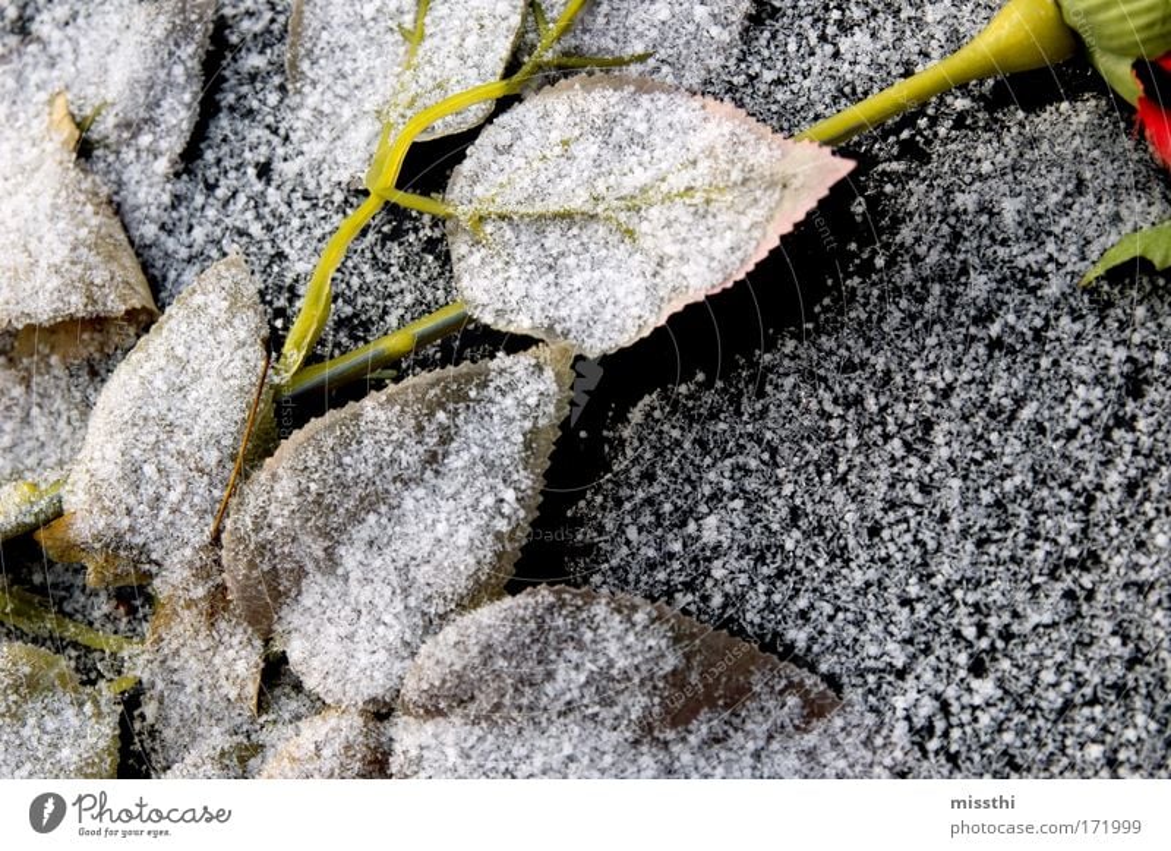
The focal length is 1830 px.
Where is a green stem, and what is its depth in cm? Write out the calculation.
Position in the image: (379, 352)
Opposite edges: (284, 394), (466, 312)
Size in pixels = √((466 - 284)² + (394 - 312)²) = 200 px
Physical size ≈ 2.1 cm
Depth = focal length × physical size / size in pixels = 1830 × 2.1 / 200 = 19.2 cm
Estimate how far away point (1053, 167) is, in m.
0.190
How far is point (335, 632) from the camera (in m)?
0.186
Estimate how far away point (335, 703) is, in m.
0.186
